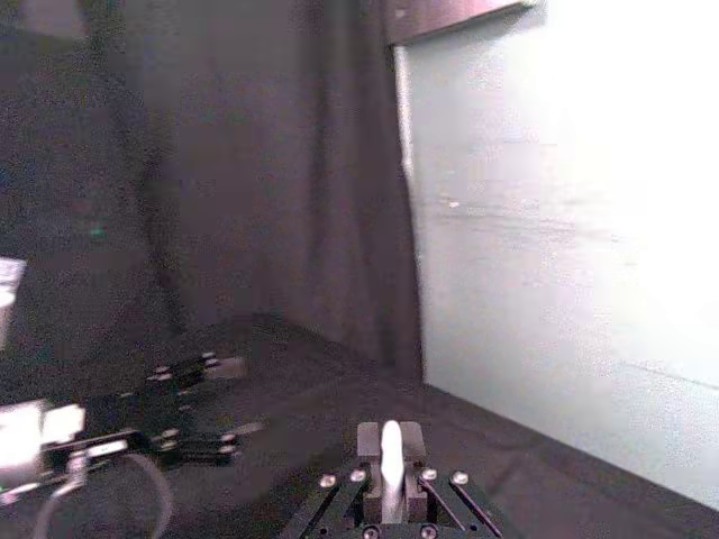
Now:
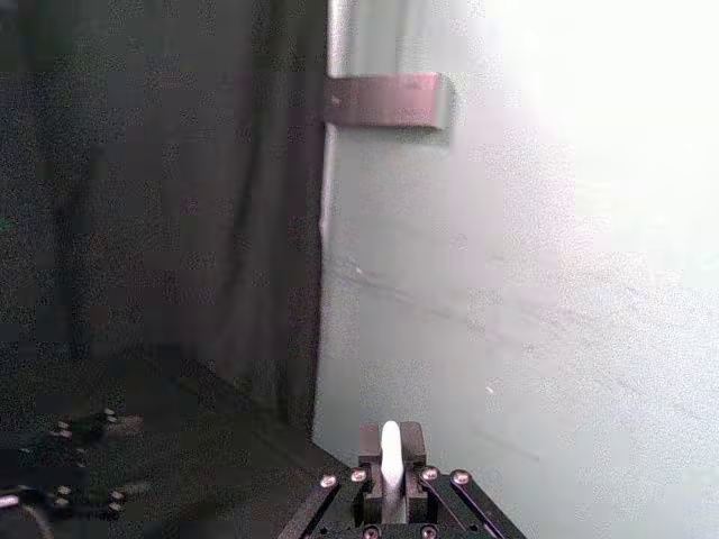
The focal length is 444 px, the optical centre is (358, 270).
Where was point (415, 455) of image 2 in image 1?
on the gripper
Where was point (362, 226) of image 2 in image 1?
[449, 152]
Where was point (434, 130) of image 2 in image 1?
[523, 10]
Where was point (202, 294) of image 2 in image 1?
[290, 255]
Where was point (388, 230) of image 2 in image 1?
[480, 149]
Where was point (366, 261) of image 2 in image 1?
[460, 190]
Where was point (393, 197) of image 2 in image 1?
[481, 108]
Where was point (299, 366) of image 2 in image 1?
[401, 321]
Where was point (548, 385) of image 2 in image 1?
out of view
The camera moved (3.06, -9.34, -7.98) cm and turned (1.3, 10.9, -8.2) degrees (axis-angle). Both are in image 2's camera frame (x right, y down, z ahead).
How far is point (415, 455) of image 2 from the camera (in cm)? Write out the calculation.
In image 1: it moves with the camera, so can't triangulate
Depth by eye ≈ 14.4 cm
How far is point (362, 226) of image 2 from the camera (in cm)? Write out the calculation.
In image 1: (449, 152)
Lens distortion: small
Without the rotation = (449, 152) rotated by (-1.3, -10.9, 8.2) degrees = (378, 173)
Disparity in y = 173 - 226 = -53 px
Pixels from centre = 173 - 270 = -97 px
Depth = (focal length * move down - pixels from centre * move ahead) / disparity = (444 * (-9.34) - (-97) * (-7.98)) / (-53) = (-4146.96 - 774.06) / (-53) = -4921.02 / (-53) = 92.8 cm
